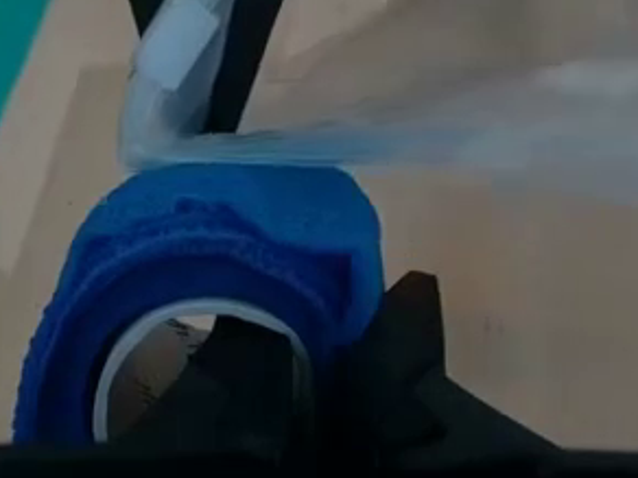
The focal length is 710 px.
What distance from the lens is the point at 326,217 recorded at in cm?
9.9

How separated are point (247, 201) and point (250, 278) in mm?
13

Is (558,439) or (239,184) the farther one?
(558,439)

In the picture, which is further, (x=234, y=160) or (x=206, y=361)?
(x=234, y=160)

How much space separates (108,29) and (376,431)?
0.403 m

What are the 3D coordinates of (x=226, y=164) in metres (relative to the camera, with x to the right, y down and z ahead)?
(-0.014, -0.011, 0.103)

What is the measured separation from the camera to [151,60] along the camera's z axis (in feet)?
0.356

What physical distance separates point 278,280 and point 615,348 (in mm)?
253

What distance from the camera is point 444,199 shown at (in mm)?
342

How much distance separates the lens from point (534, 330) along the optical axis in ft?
1.024

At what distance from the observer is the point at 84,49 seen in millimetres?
411

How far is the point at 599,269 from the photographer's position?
0.320 m

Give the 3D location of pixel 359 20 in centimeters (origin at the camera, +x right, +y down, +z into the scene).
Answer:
(2.2, -12.2, 39.4)

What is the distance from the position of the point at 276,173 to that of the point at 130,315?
0.102 ft

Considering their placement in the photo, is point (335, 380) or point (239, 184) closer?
point (335, 380)

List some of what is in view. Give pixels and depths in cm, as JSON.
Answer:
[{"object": "hollow core", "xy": [234, 365], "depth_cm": 7.5}, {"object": "roll", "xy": [202, 278], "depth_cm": 8.8}]

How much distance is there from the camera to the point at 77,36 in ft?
1.370

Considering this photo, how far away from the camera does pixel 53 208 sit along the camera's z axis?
1.200 feet
